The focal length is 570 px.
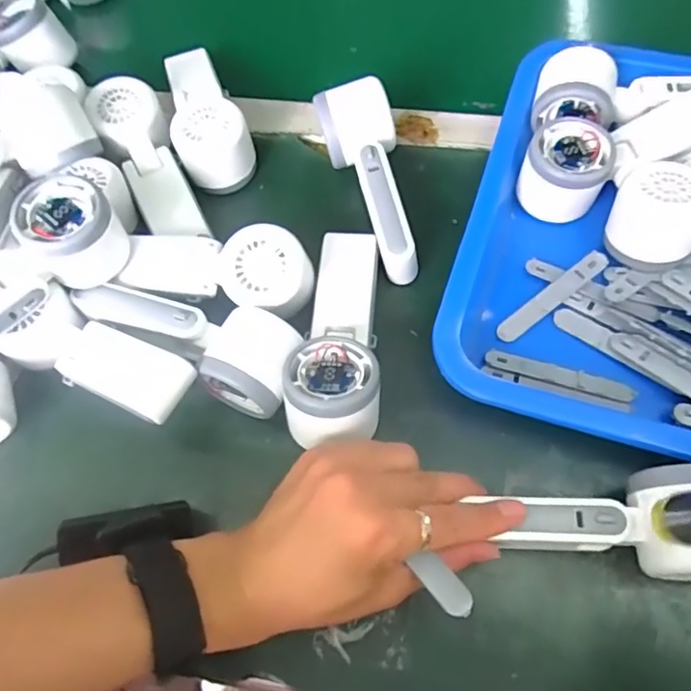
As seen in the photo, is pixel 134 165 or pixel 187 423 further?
pixel 134 165

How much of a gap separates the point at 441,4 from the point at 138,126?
61.9cm

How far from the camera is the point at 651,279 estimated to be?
0.397m

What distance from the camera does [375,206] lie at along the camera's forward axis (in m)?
0.407

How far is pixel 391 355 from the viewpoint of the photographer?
40.1 cm

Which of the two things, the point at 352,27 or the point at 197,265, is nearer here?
the point at 197,265

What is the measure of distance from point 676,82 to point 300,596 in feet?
1.428

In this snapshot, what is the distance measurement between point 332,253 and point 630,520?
10.04 inches

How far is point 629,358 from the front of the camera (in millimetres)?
375

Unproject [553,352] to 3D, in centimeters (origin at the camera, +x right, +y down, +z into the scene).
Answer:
(14.1, 0.5, 38.8)

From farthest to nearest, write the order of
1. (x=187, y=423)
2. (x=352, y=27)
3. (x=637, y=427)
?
1. (x=352, y=27)
2. (x=187, y=423)
3. (x=637, y=427)

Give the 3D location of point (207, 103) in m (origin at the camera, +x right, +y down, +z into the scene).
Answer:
(-0.110, -0.193, 0.456)

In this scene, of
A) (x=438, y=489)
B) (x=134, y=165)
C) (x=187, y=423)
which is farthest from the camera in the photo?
(x=134, y=165)

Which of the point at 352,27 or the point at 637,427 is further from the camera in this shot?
the point at 352,27

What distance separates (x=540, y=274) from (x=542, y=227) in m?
0.047

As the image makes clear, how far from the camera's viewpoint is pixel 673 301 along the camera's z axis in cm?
38.8

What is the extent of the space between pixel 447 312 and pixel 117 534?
0.762 ft

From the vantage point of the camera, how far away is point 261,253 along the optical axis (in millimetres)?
378

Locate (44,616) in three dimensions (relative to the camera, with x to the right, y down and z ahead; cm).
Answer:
(-12.7, 11.4, 24.2)

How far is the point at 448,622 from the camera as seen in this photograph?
12.69 inches

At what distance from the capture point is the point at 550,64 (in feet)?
1.485

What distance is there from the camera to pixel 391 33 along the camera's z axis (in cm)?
85.4

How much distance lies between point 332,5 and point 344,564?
78.1 cm
